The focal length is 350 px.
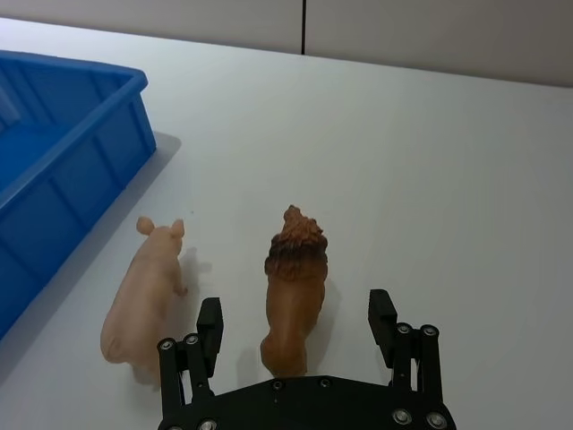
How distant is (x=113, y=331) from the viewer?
6.58 inches

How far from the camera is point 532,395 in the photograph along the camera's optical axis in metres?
0.190

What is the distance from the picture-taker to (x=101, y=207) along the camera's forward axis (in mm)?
275

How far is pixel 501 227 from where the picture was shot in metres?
0.266

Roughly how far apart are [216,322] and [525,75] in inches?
17.65

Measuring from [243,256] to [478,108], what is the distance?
299mm

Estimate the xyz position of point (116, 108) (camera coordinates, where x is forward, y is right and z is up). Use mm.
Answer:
(260, -125, 79)

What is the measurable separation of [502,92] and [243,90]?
29.0 cm

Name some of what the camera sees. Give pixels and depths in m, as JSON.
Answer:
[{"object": "blue box", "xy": [81, 171], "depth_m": 0.245}, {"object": "table", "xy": [429, 161], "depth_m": 0.317}, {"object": "peach doll", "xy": [148, 300], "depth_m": 0.179}, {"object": "reddish-brown doll", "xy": [293, 285], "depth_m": 0.169}]

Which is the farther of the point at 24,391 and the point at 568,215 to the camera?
the point at 568,215

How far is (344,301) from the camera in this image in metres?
0.228

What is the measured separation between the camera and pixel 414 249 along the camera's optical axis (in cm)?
25.4

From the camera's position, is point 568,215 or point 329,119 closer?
point 568,215

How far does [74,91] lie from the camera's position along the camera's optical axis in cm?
31.3

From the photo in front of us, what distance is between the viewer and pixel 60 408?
18.8 centimetres

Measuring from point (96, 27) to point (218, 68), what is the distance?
23.1 cm

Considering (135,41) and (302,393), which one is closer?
(302,393)

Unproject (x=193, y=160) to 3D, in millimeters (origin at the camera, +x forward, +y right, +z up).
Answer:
(322, -83, 50)
